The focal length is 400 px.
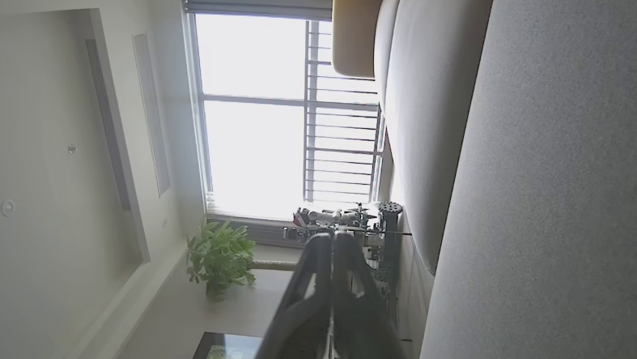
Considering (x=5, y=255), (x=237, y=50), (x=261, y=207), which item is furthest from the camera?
(x=261, y=207)

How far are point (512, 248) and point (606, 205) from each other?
99 mm

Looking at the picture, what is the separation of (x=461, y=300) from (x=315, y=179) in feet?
13.952

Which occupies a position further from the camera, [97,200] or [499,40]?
[97,200]

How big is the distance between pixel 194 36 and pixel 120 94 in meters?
1.226

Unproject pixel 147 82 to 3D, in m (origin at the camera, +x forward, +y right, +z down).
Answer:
(3.659, -1.524, -0.864)

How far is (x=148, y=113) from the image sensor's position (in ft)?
12.017

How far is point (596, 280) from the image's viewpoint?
191 millimetres

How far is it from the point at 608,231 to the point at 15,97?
294.9 centimetres

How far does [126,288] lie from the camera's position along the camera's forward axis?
3.418 metres

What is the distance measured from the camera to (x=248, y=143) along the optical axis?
14.880ft

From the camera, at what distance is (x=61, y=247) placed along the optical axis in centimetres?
277.1

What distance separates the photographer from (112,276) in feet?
11.103

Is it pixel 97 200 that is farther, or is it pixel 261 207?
pixel 261 207

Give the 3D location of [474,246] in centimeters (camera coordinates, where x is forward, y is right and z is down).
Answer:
(36.1, 14.5, 6.2)

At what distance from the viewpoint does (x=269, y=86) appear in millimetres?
4267

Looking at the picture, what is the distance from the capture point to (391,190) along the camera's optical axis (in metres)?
4.316

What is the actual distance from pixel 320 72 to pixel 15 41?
2538 mm

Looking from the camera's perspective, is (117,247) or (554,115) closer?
(554,115)

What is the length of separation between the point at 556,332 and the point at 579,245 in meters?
0.054

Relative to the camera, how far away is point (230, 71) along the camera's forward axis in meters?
4.248

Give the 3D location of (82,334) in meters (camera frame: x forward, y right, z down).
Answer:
(2.979, -1.808, 1.187)

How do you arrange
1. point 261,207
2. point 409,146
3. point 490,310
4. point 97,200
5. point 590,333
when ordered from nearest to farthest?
point 590,333 < point 490,310 < point 409,146 < point 97,200 < point 261,207
